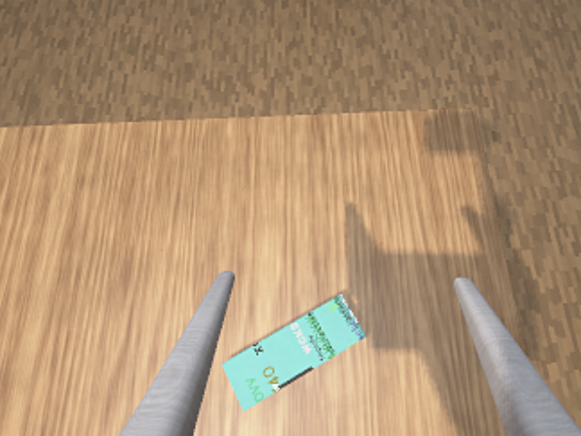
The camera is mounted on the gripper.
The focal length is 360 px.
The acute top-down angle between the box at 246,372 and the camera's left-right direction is 29 degrees.
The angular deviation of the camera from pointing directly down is 22 degrees.
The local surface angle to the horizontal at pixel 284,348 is 0 degrees.
